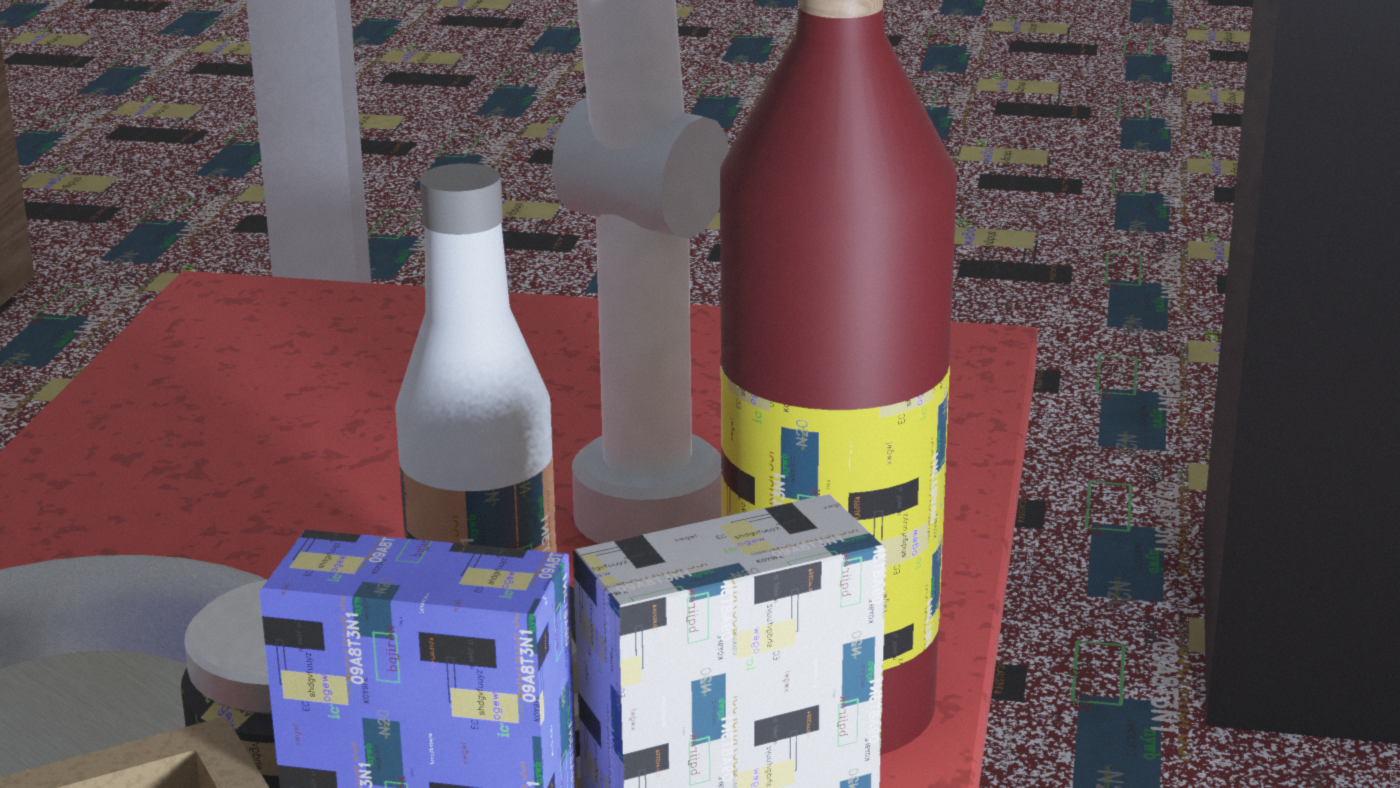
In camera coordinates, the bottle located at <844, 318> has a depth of eighty-four centimetres.
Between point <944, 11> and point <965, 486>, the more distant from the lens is point <944, 11>.
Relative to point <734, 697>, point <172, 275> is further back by two hundred twenty-six centimetres.
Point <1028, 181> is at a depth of three hundred twenty-five centimetres.
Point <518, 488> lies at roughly ninety centimetres from the camera.
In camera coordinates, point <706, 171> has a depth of one hundred two centimetres.
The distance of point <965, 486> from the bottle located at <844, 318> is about thirty-one centimetres.
